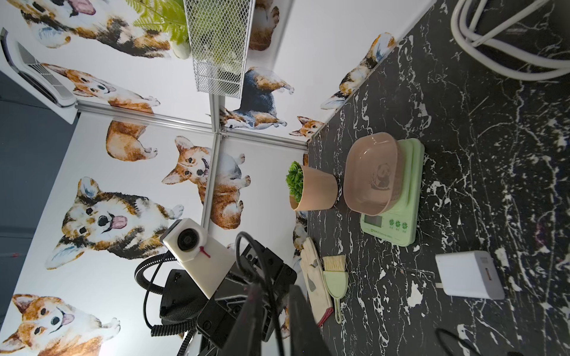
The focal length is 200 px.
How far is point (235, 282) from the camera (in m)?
0.18
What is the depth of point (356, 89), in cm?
61.4
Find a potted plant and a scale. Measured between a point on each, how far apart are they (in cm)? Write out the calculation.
Potted plant: at (313, 188), depth ~ 57.9 cm
Scale: at (392, 225), depth ~ 37.7 cm
Offset across the image ~ 12.7 cm
Depth offset = 57.9 - 37.7 = 20.2 cm
Total distance = sqrt(offset across the image**2 + depth offset**2) = sqrt(12.7**2 + 20.2**2) = 23.9 cm
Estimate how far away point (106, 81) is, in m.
0.68
